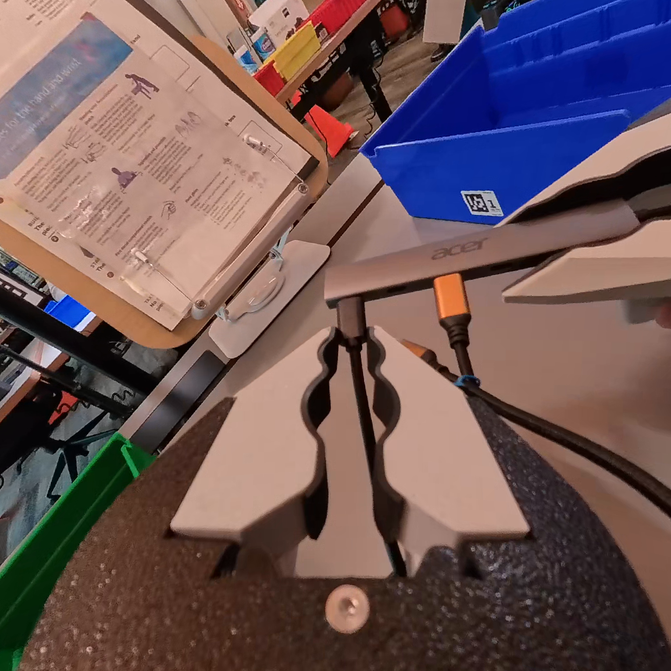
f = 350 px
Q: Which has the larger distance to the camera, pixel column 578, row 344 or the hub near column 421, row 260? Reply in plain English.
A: From the camera's viewpoint, the farther of pixel column 578, row 344 and the hub near column 421, row 260 is pixel column 578, row 344.
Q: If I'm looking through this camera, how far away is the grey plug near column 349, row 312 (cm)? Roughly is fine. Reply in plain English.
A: The grey plug near column 349, row 312 sits 15 cm from the camera.
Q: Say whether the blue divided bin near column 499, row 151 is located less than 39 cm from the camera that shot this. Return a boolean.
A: true
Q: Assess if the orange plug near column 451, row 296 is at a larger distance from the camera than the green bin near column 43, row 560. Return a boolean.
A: false
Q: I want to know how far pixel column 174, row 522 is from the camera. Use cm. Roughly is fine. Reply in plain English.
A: The depth of pixel column 174, row 522 is 6 cm.
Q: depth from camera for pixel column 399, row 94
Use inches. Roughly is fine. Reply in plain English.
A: The distance between the lens and pixel column 399, row 94 is 134 in.
